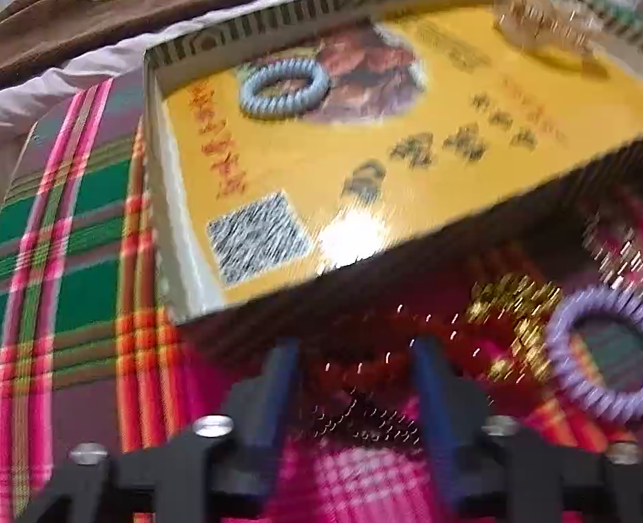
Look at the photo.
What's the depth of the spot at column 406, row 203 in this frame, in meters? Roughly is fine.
Estimated at 0.18 meters.
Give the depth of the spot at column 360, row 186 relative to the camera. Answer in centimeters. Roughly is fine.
19 centimeters or so.
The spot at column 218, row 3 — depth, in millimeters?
492 millimeters or so.
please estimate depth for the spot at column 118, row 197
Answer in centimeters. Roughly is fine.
22 centimeters, roughly.
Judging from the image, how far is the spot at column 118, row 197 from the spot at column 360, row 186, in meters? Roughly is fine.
approx 0.13 meters
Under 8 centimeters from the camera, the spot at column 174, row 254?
no
